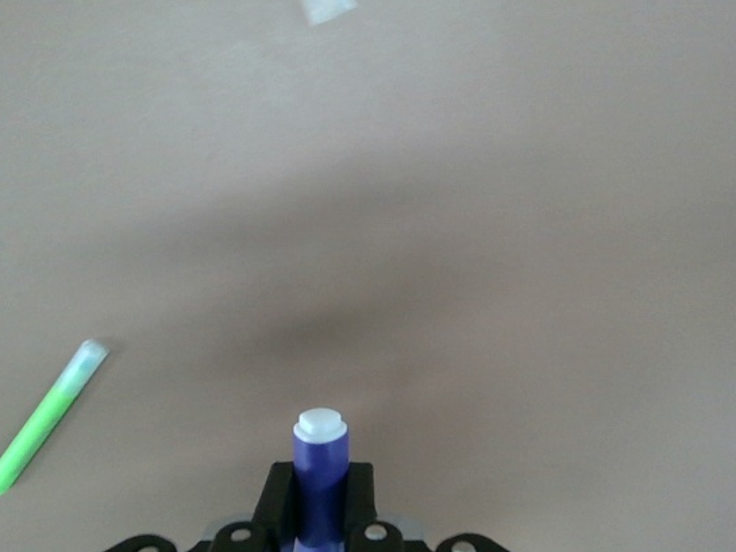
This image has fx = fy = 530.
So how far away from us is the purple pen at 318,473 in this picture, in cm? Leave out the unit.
14.4

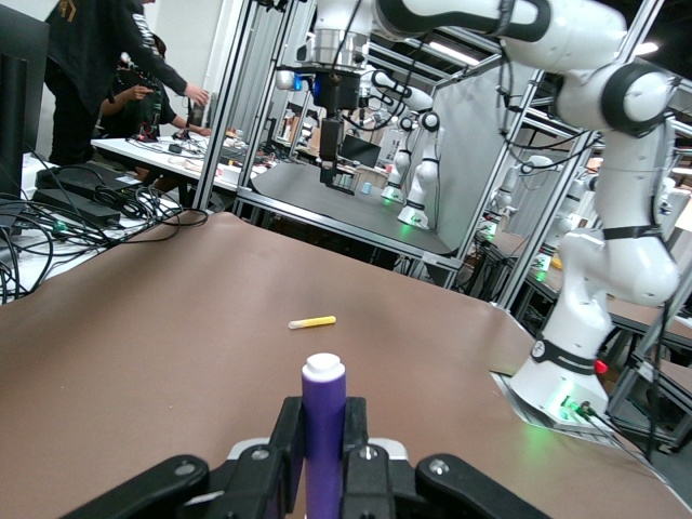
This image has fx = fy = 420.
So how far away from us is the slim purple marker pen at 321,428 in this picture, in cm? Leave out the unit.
14.9

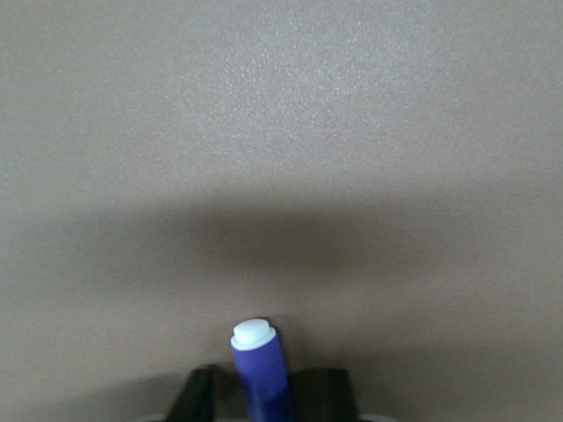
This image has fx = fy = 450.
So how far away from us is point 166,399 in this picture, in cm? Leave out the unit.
15.6

